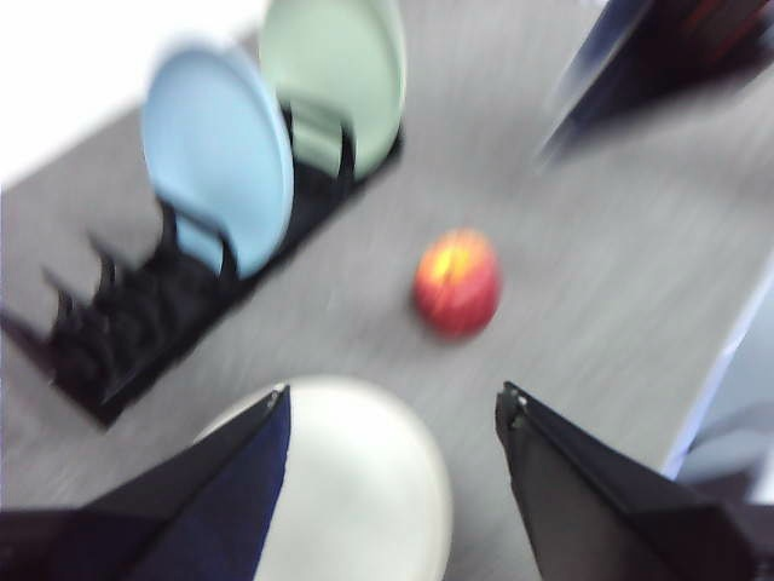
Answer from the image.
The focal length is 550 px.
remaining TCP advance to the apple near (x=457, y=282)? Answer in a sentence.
The axial distance from the jaws to the apple near (x=457, y=282) is 285 mm.
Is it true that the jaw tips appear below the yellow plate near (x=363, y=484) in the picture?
No.
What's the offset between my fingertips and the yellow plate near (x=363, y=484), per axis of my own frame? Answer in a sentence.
For the tool tip to get to the yellow plate near (x=363, y=484), move it 24 mm left, 200 mm down and 211 mm forward.
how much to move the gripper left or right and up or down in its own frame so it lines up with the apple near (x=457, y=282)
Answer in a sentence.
To center the apple near (x=457, y=282) on the tool axis, the gripper moves 48 mm right and 70 mm down.
